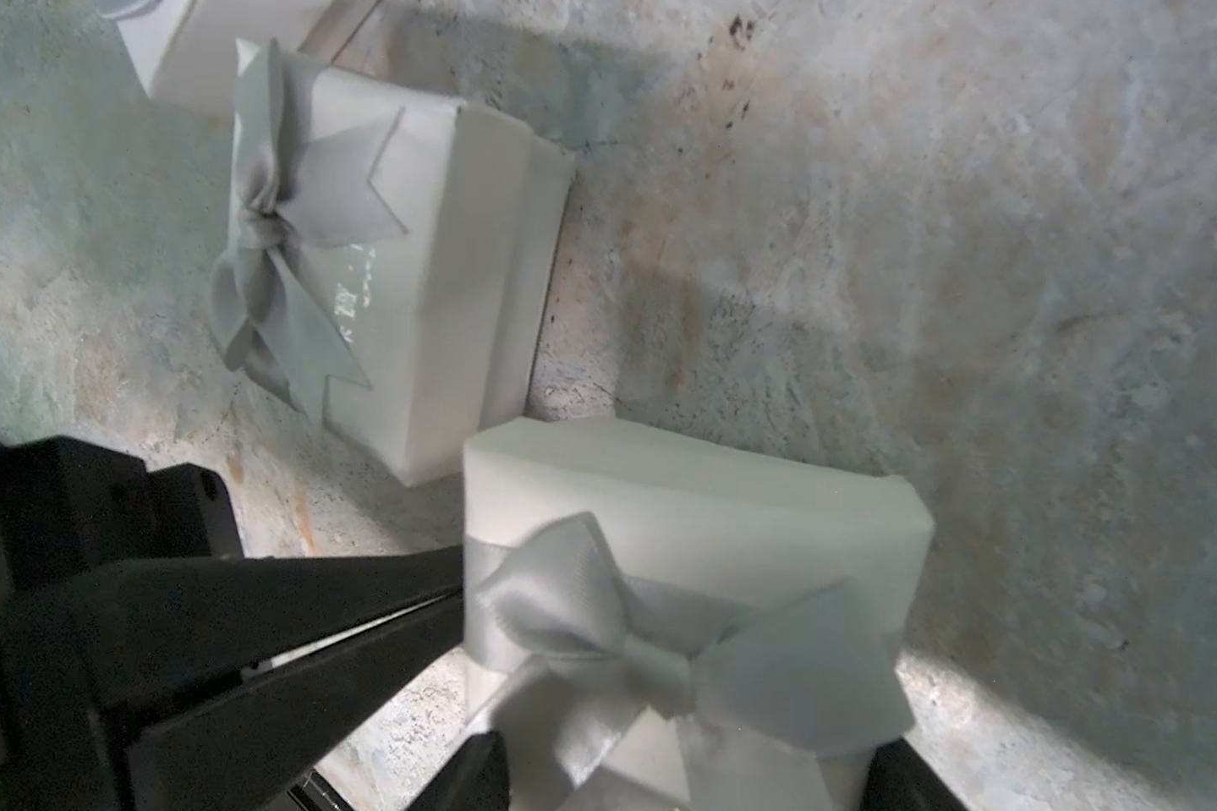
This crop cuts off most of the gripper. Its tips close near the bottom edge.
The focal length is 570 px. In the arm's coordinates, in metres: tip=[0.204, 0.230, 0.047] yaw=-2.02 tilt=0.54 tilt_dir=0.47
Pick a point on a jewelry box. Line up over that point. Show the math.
Jewelry box: at (687, 501)
Spot straight below the gripper: (673, 767)
Gap right in the image: about 0.001 m
Gap up in the image: about 0.042 m
Image right, in the arm's axes = (cos(yaw), sin(yaw)) = (cos(-2.02), sin(-2.02)) = (-0.434, -0.901)
Image up, in the arm's axes = (-sin(yaw), cos(yaw)) = (0.901, -0.434)
Move = gap right * image right + gap up * image up = 0.001 * (-0.434, -0.901) + 0.042 * (0.901, -0.434) = (0.037, -0.019) m
Target = tip + move = (0.204, 0.230) + (0.037, -0.019) = (0.241, 0.211) m
Distance to move = sqrt(0.037^2 + (-0.019)^2) = 0.042 m
Lined up before moving (within 0.02 m)? 0.042 >= 0.02, so no
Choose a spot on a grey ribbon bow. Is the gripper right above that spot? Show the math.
Grey ribbon bow: at (615, 644)
Spot straight below the gripper: (673, 767)
Gap right in the image: about -0.008 m
Gap up in the image: about 0.022 m
Image right, in the arm's axes = (cos(yaw), sin(yaw)) = (cos(-2.02), sin(-2.02)) = (-0.434, -0.901)
Image up, in the arm's axes = (-sin(yaw), cos(yaw)) = (0.901, -0.434)
Move = gap right * image right + gap up * image up = -0.008 * (-0.434, -0.901) + 0.022 * (0.901, -0.434) = (0.023, -0.002) m
Target = tip + move = (0.204, 0.230) + (0.023, -0.002) = (0.227, 0.228) m
Distance to move = sqrt(0.023^2 + (-0.002)^2) = 0.023 m
Lined up (within 0.02 m)? 0.023 >= 0.02, so no
